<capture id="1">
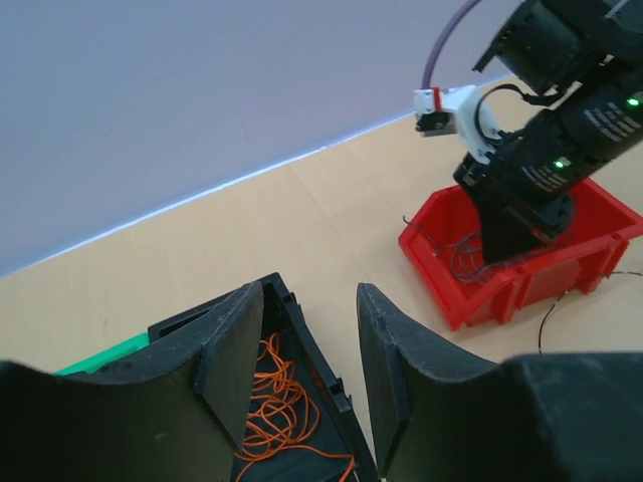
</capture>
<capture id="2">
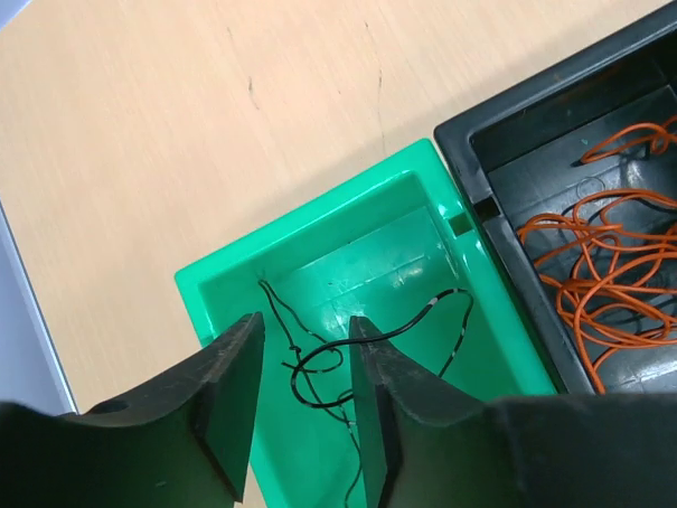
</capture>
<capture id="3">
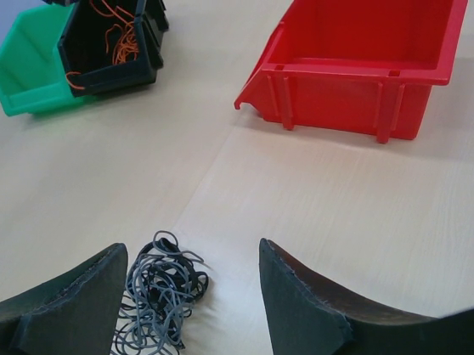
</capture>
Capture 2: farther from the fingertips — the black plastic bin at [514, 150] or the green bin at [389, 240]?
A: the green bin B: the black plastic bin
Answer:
B
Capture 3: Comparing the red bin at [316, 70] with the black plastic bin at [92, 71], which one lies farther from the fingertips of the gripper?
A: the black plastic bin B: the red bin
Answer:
A
